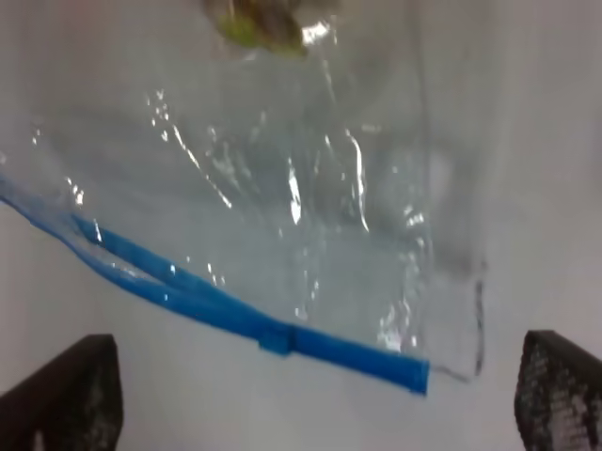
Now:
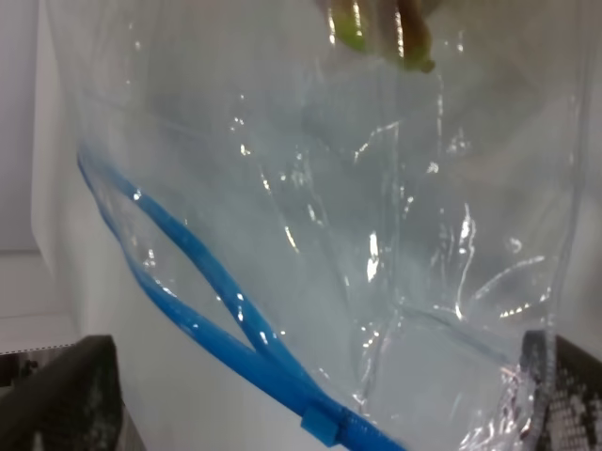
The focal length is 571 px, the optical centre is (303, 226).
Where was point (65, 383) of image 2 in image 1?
on the gripper
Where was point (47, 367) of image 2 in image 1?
on the gripper
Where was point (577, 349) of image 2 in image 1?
on the gripper
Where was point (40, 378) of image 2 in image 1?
on the gripper
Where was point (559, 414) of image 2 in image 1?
on the gripper
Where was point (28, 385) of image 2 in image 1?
on the gripper
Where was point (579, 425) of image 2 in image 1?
on the gripper
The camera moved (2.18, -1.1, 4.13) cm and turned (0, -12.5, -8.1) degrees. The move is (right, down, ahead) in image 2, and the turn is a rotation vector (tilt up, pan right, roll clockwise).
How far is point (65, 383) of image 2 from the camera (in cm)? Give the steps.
In image 1: it moves with the camera, so can't triangulate
Depth by eye ≈ 10.5 cm
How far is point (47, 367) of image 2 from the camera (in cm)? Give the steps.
In image 1: it moves with the camera, so can't triangulate
Depth by eye ≈ 10.3 cm
